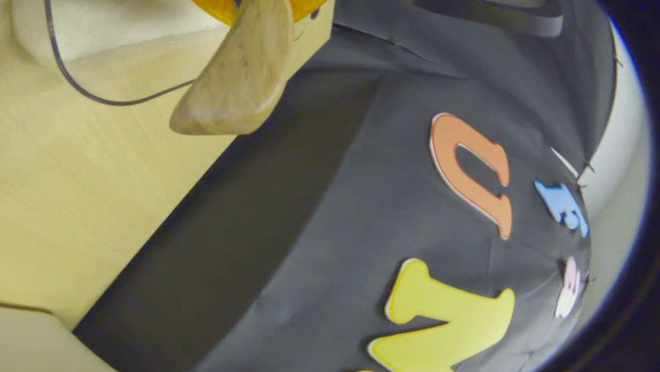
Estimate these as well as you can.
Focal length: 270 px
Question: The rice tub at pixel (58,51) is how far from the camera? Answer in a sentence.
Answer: The camera sees the rice tub at pixel (58,51) at a depth of 3.7 in.

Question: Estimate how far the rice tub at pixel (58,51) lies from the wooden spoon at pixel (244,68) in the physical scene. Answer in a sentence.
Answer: The vector from the wooden spoon at pixel (244,68) to the rice tub at pixel (58,51) has a length of 6.8 in.

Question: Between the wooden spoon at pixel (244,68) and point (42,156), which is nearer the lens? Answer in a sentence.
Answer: Measured from the camera, the closer of point (42,156) and the wooden spoon at pixel (244,68) is the wooden spoon at pixel (244,68).

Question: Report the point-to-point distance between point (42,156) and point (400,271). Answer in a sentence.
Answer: The Euclidean distance from point (42,156) to point (400,271) measures 18.3 in.

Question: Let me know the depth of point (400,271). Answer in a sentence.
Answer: Point (400,271) sits 15.7 in from the camera.

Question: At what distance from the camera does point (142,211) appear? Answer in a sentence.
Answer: Point (142,211) appears at a camera distance of 11.9 in.

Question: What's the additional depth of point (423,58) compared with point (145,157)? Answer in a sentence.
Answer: Behind point (145,157), at a greater camera distance, sits point (423,58), by 22.4 in.

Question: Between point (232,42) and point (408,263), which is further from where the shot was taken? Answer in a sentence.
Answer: Of point (408,263) and point (232,42), the one sitting further away is point (408,263).

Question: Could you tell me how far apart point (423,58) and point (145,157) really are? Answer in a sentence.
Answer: distance from point (423,58) to point (145,157) is roughly 36.1 in

